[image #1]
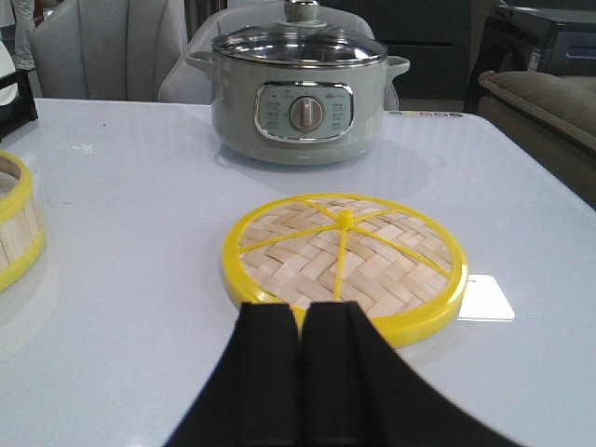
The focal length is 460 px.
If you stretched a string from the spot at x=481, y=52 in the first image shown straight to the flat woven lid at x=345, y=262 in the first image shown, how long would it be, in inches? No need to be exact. 82 in.
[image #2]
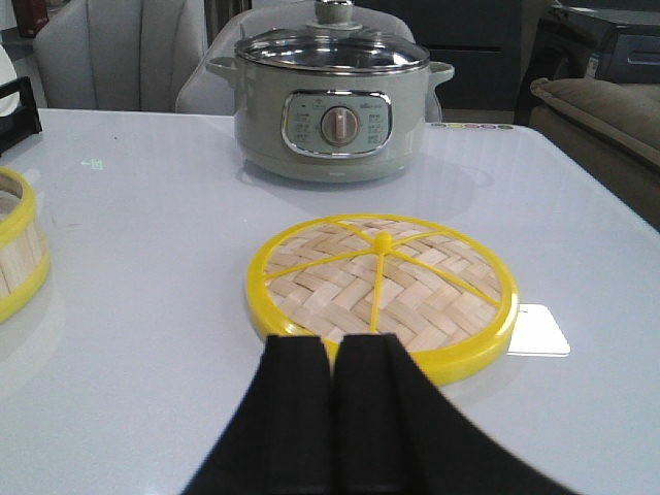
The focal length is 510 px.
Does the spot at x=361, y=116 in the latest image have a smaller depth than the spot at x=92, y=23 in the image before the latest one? Yes.
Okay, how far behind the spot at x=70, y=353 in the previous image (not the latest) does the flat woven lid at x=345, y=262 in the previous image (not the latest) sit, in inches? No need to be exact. 2 in.
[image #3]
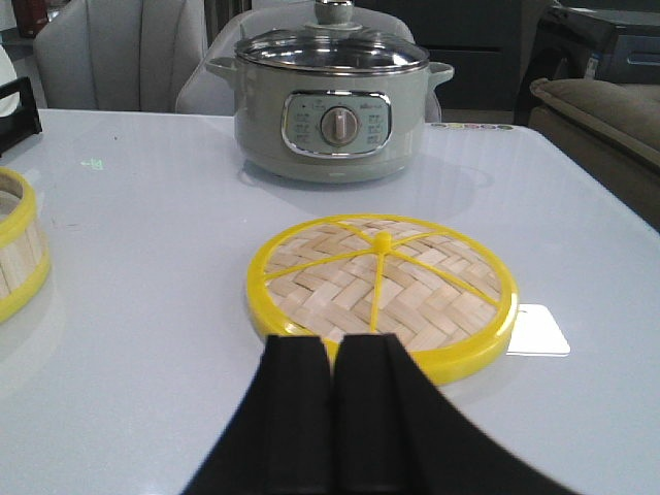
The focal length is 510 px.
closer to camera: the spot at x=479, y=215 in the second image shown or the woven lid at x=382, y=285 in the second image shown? The woven lid at x=382, y=285 in the second image shown.
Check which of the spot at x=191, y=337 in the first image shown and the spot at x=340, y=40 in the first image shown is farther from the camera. The spot at x=340, y=40 in the first image shown.
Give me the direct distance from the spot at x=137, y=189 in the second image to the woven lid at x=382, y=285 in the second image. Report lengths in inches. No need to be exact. 14 in.
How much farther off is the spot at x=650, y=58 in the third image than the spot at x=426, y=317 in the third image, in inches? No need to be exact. 51 in.
